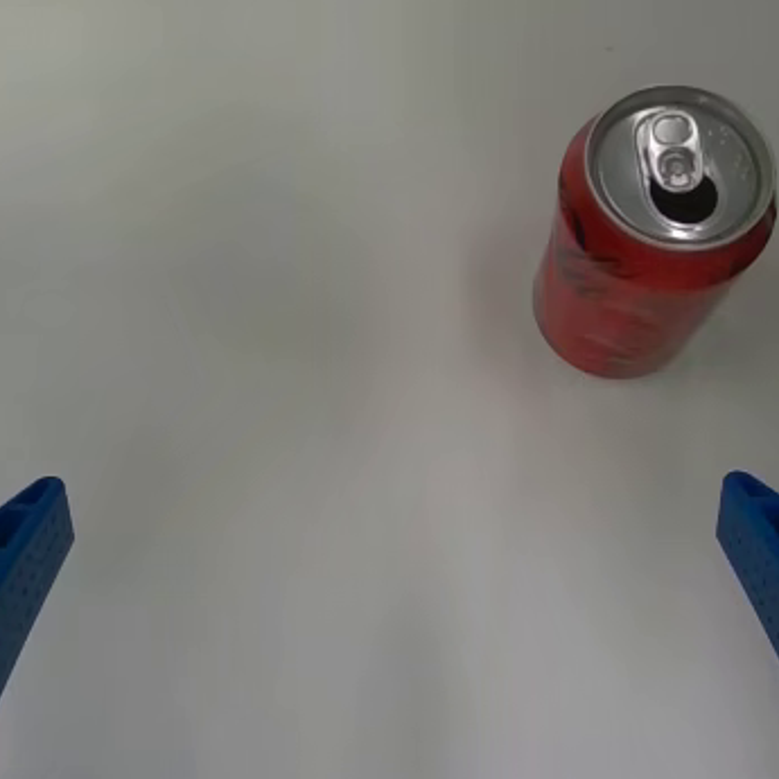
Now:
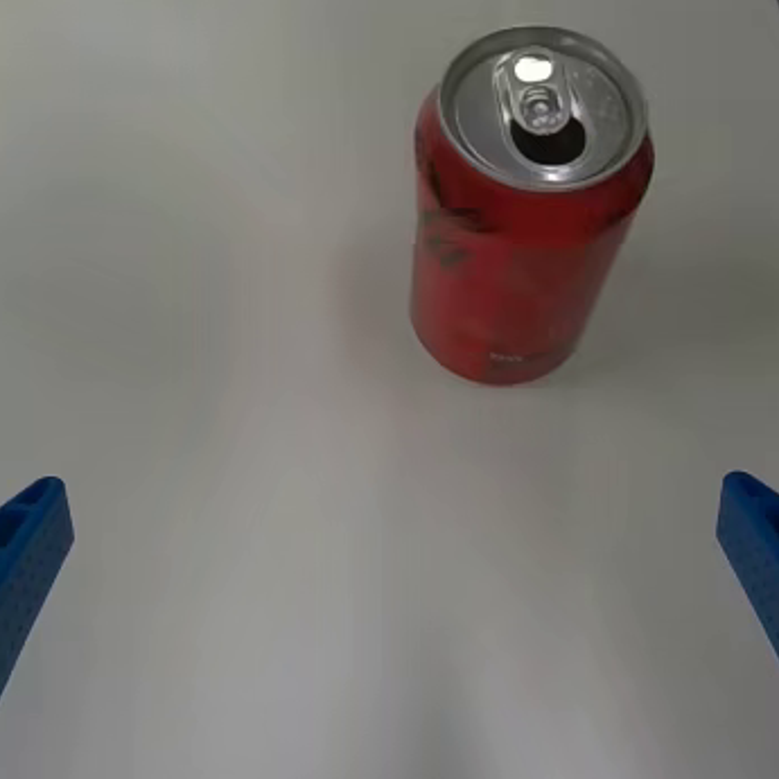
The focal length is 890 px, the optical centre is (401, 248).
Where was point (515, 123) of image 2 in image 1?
[654, 180]
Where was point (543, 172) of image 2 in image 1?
[676, 230]
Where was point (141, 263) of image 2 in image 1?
[287, 253]
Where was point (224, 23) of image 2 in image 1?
[353, 16]
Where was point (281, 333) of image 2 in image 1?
[414, 322]
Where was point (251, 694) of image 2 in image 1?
[397, 639]
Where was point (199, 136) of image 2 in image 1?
[334, 131]
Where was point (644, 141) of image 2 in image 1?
[770, 204]
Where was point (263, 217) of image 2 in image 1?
[395, 212]
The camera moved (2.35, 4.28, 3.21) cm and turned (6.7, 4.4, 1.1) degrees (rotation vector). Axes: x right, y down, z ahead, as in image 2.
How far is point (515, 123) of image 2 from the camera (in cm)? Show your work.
In image 1: (654, 180)
Lens distortion: small
Corrected for the turn = (654, 180) rotated by (-6.7, -4.4, -1.1) degrees = (581, 280)
Disparity in y = 280 − 123 = 157 px
Pixels from centre = 280 − 248 = 32 px
Depth = (focal length × move down − pixels from centre × move ahead) ÷ disparity = (890 × 4.28 − 32 × 3.21) ÷ 157 = (3809.2 − 102.72) ÷ 157 = 3706.48 ÷ 157 = 23.6 cm
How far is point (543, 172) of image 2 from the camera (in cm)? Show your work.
In image 1: (676, 230)
Lens distortion: small
Corrected for the turn = (676, 230) rotated by (-6.7, -4.4, -1.1) degrees = (604, 329)
Disparity in y = 329 − 172 = 157 px
Pixels from centre = 329 − 248 = 81 px
Depth = (focal length × move down − pixels from centre × move ahead) ÷ disparity = (890 × 4.28 − 81 × 3.21) ÷ 157 = (3809.2 − 260.01) ÷ 157 = 3549.19 ÷ 157 = 22.6 cm
